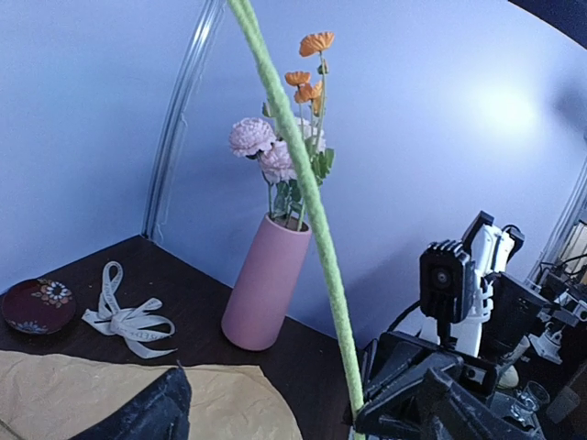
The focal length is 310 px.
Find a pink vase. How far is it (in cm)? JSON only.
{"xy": [260, 300], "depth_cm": 54.5}
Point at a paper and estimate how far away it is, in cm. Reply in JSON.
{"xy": [53, 394], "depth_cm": 31.1}
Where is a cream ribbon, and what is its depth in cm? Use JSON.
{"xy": [127, 323], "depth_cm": 49.6}
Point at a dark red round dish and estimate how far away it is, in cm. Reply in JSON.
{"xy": [38, 306], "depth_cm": 42.5}
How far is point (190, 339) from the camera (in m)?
0.552
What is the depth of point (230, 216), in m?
0.793
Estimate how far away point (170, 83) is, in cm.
69.5
